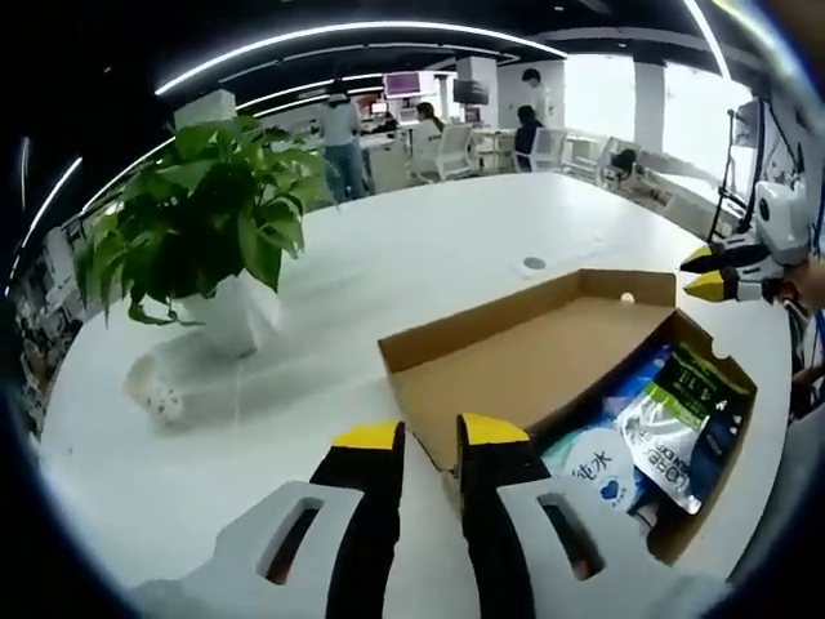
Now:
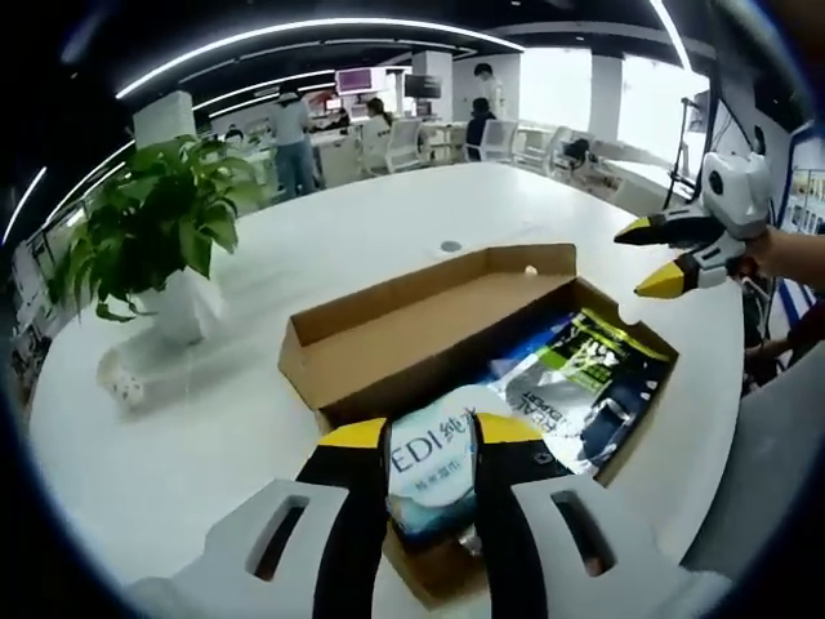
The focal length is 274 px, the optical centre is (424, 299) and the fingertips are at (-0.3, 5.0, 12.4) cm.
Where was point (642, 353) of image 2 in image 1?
[730, 388]
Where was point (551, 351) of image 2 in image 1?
[658, 387]
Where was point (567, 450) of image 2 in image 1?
[676, 487]
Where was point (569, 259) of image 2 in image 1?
[669, 290]
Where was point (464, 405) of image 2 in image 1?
[593, 450]
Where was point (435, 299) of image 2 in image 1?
[530, 325]
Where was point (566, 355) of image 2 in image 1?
[671, 391]
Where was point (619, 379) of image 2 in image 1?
[713, 415]
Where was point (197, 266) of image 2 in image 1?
[260, 273]
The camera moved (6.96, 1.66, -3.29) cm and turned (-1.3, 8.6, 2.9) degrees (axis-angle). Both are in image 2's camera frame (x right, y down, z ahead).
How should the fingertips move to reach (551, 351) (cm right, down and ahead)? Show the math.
In image 1: (658, 387)
Lens distortion: too large to triangulate
Estimated depth ~ 23.7 cm
Right of the camera ~ 12.0 cm
Down from the camera ~ 4.9 cm
From the fingertips = (right, down, depth) - fingertips = (12.0, 4.9, 23.7) - (-0.3, 5.0, 12.4) = (12.3, -0.1, 11.3) cm
If I closed now, would that point be between the fingertips? no
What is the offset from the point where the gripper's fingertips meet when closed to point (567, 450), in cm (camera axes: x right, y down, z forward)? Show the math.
In image 1: (676, 487)
Lens distortion: too large to triangulate
Estimated depth ~ 15.2 cm
Right of the camera ~ 10.1 cm
Down from the camera ~ 10.6 cm
From the fingertips = (right, down, depth) - fingertips = (10.1, 10.6, 15.2) - (-0.3, 5.0, 12.4) = (10.4, 5.6, 2.8) cm
If I closed now, would that point be between the fingertips? no
